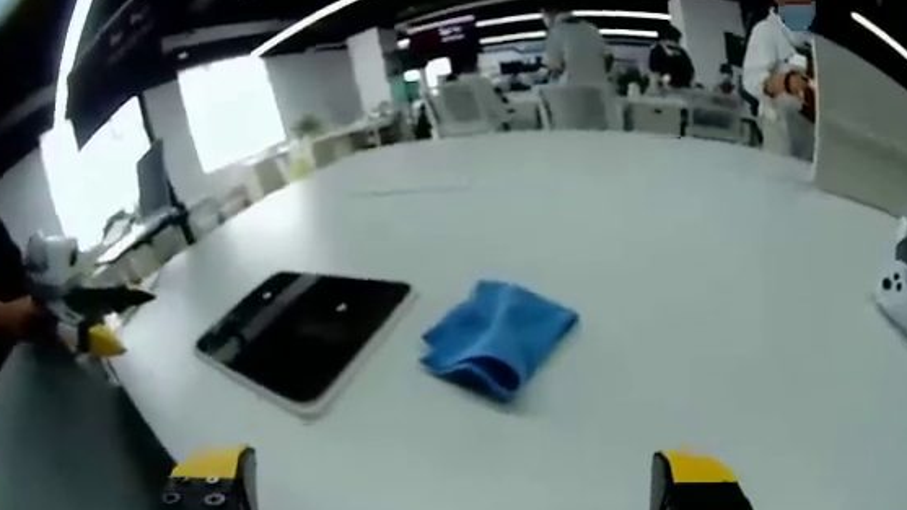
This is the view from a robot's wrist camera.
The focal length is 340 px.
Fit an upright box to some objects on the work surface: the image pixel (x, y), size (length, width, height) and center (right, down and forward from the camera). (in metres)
blue cloth: [490, 344], [0.096, 0.088, 0.031], [0.030, 0.053, 0.237] m

